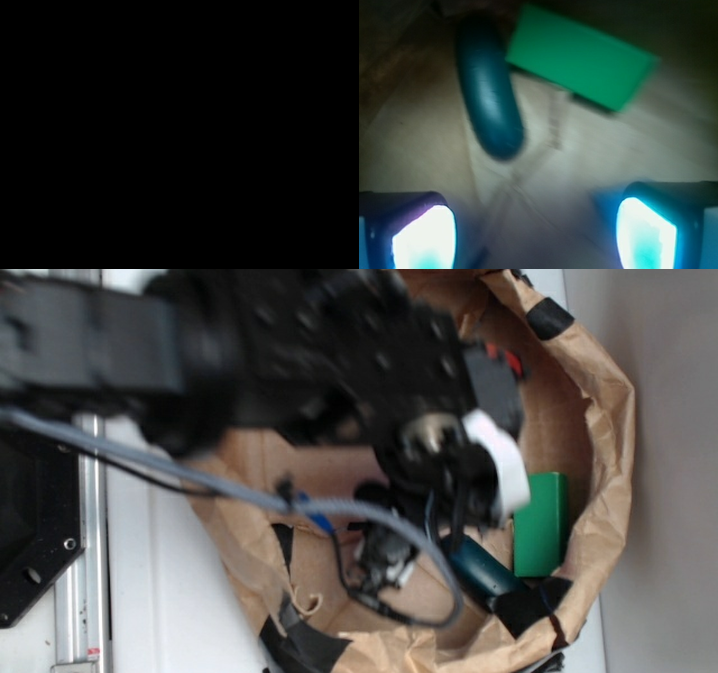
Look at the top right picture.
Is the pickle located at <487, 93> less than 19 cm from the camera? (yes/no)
yes
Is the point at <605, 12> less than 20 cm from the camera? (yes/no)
yes
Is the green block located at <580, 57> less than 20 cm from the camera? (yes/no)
yes
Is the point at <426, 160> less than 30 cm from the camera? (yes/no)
yes
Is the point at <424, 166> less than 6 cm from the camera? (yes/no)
no
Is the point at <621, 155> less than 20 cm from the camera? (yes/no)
yes
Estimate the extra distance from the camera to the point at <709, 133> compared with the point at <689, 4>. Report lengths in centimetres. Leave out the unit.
3.0
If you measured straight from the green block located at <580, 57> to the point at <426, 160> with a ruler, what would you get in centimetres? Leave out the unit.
9.2
